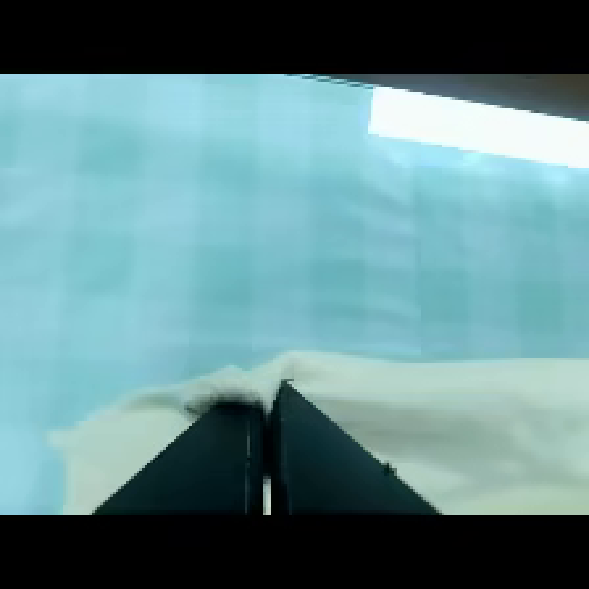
what is distance of the surface at (x=461, y=282) to the camera
Answer in m. Roughly is fine. 0.45
Where along the depth axis is the surface at (x=422, y=298), counting from the camera? Answer in m. Roughly is fine. 0.44
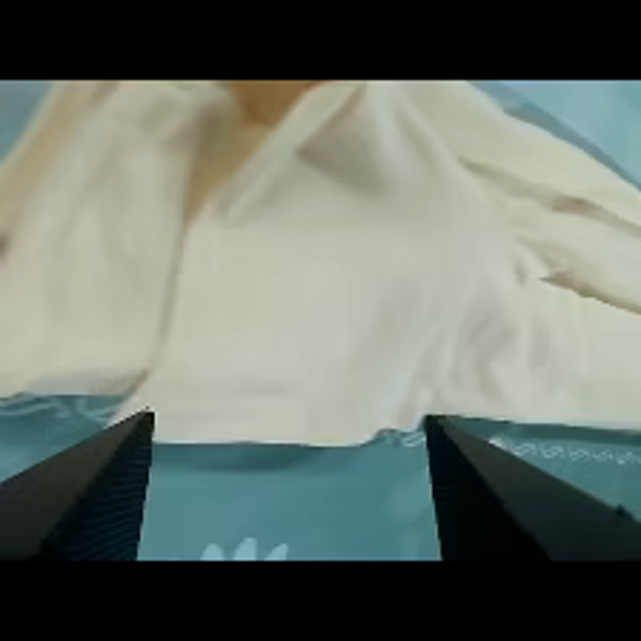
what is distance of the surface at (x=422, y=124) to the camera
Answer in m. Roughly is fine. 0.32
Where along the depth axis is the surface at (x=81, y=190), counting from the camera? Answer in m. Roughly is fine. 0.24
